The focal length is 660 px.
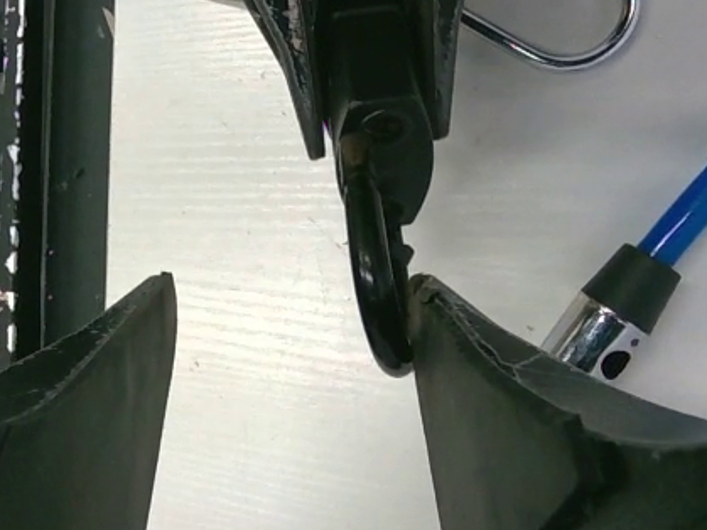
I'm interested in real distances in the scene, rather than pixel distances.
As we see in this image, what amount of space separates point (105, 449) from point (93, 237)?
220 millimetres

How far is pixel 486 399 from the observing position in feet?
0.30

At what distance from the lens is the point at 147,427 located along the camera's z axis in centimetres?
11.8

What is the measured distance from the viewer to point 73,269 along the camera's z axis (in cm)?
29.6

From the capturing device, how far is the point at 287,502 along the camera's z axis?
26.4 centimetres

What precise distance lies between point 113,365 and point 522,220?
0.17 meters

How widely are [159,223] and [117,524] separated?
183mm

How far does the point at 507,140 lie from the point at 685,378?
0.10m

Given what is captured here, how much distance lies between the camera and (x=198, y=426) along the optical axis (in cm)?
27.0

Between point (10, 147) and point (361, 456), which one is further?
point (10, 147)

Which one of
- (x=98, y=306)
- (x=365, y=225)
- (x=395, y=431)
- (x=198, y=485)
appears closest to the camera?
(x=365, y=225)

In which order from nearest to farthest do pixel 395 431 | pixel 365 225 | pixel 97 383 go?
pixel 97 383 → pixel 365 225 → pixel 395 431

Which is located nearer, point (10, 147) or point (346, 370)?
point (346, 370)

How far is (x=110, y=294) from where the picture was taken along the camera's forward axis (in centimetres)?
27.5

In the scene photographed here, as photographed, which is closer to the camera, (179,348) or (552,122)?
(552,122)

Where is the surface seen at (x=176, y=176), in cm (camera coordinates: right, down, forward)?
(-7.3, -3.6, 26.4)

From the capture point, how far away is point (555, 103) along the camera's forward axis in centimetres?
23.1

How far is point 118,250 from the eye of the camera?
0.27 meters

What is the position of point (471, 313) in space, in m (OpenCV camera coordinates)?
(0.021, 0.008, 0.122)

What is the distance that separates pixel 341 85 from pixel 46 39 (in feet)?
0.62

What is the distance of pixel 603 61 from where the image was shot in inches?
8.88

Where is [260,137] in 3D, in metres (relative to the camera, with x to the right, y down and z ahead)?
(-0.037, -0.050, 0.255)

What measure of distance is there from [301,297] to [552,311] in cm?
9.1
